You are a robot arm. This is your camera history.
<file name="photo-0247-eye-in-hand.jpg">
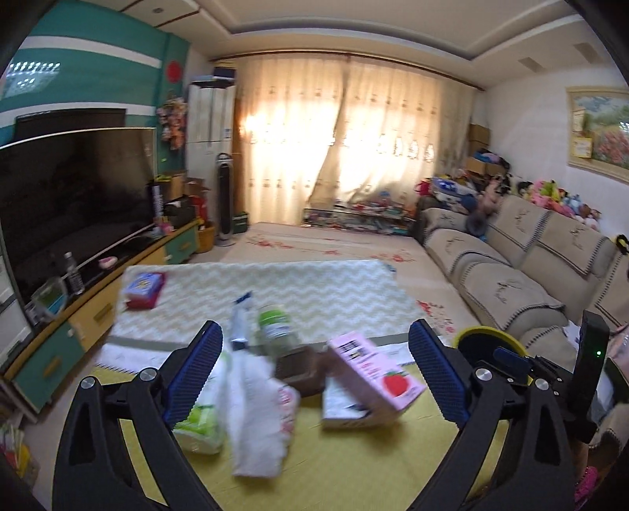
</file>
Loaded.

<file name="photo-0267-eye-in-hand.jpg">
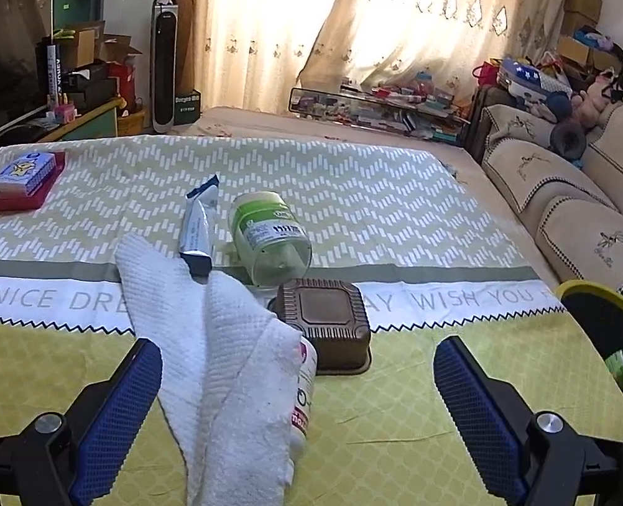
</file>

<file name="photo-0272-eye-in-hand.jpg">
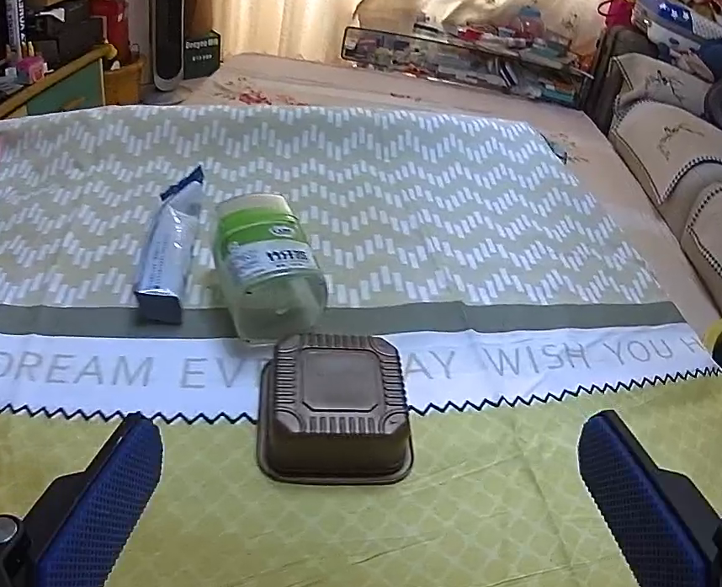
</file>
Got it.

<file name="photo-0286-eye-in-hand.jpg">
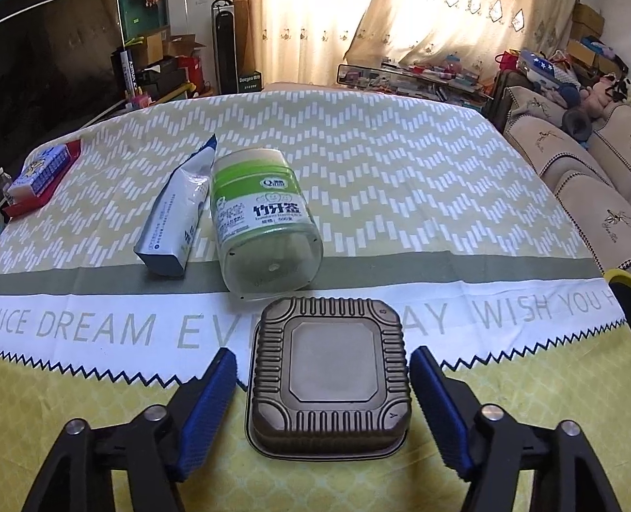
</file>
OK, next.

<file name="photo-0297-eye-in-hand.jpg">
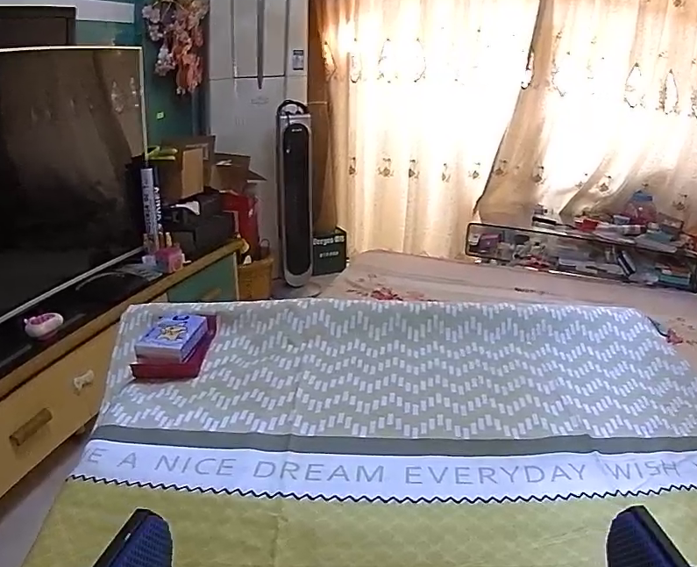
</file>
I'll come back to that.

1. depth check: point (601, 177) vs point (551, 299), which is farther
point (601, 177)
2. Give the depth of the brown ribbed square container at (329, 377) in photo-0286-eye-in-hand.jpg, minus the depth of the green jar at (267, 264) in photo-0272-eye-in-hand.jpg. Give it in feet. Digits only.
-0.5
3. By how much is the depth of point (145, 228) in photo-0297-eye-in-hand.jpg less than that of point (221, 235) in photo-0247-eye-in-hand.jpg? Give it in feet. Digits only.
1.3
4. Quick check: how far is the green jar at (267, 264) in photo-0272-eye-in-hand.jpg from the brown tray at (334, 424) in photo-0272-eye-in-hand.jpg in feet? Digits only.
0.3
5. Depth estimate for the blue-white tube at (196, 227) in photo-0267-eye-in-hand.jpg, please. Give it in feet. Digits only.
1.0
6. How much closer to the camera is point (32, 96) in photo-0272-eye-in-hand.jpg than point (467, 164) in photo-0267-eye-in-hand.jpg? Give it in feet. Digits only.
2.7
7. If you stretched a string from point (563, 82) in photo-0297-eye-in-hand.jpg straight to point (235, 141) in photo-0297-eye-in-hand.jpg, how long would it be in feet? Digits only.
5.6
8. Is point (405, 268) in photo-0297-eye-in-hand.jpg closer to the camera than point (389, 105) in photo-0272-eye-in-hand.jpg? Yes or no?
no
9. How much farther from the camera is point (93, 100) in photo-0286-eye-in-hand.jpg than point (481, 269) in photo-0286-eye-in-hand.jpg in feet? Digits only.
3.2
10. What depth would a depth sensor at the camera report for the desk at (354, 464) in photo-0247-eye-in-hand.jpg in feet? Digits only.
0.6
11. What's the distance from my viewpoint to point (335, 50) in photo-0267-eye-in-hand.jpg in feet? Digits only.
8.3
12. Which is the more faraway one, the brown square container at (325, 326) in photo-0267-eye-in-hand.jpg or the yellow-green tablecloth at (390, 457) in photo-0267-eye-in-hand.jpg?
brown square container
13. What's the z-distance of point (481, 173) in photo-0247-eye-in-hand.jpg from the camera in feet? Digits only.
6.6
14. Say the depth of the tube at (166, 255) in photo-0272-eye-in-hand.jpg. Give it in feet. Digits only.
0.9
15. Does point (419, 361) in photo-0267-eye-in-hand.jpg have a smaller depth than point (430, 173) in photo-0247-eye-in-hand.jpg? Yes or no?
yes
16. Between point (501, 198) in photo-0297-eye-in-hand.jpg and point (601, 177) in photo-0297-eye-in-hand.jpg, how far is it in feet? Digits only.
1.9
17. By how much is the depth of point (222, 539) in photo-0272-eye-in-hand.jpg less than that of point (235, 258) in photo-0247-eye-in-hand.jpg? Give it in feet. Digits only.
5.2
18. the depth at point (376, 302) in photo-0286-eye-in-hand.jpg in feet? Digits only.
0.4
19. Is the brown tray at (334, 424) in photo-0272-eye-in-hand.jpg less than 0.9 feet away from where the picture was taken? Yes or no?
yes
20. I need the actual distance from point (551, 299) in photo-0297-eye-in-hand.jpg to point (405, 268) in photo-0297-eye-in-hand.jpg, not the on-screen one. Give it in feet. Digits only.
2.5
